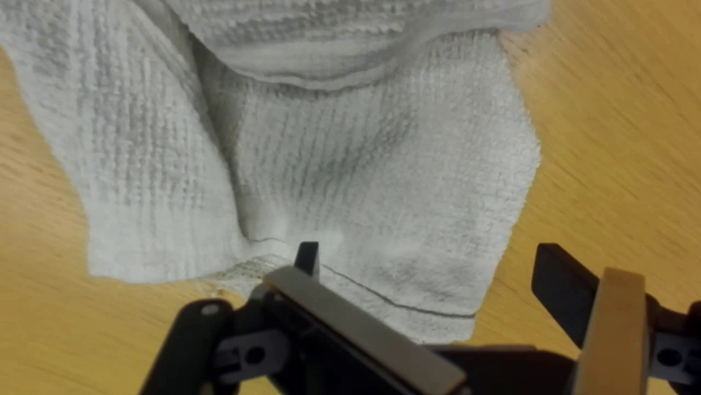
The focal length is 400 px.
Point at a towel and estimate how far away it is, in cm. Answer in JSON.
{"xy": [383, 164], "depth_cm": 19.4}
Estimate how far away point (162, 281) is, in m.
0.184
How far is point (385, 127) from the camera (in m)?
0.187
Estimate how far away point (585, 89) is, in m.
0.196
